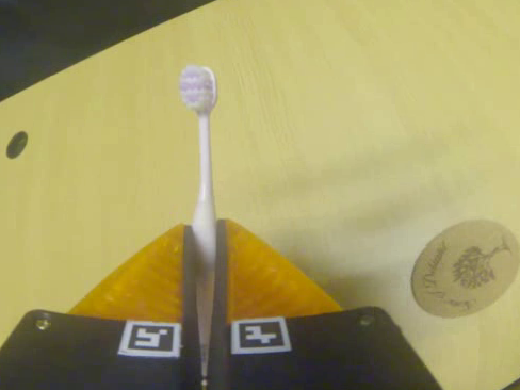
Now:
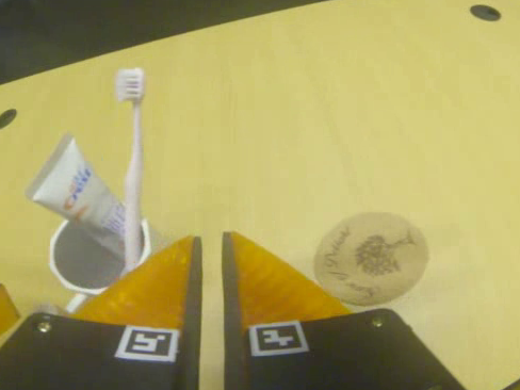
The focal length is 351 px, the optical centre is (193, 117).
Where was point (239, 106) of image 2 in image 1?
[297, 102]
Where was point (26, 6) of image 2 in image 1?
[7, 11]
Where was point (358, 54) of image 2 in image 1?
[411, 20]
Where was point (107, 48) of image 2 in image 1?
[110, 37]
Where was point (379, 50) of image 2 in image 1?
[432, 13]
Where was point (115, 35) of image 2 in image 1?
[117, 22]
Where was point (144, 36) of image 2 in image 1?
[150, 17]
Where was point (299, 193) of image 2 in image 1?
[395, 211]
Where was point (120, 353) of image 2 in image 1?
on the gripper
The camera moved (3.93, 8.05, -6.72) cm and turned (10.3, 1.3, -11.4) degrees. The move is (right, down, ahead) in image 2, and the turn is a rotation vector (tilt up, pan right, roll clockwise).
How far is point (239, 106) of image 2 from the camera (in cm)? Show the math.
In image 1: (297, 102)
Lens distortion: small
With the camera's turn undone = (297, 102) rotated by (-10.3, -1.3, 11.4) degrees = (284, 185)
Disparity in y = 185 − 106 = 79 px
Pixels from centre = 185 − 117 = 68 px
Depth = (focal length × move down − pixels from centre × move ahead) ÷ disparity = (351 × 8.05 − 68 × (-6.72)) ÷ 79 = (2825.55 − (-456.96)) ÷ 79 = 3282.51 ÷ 79 = 41.6 cm
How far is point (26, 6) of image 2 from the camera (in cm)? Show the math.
In image 1: (7, 11)
Lens distortion: too large to triangulate
Depth ≈ 64.6 cm
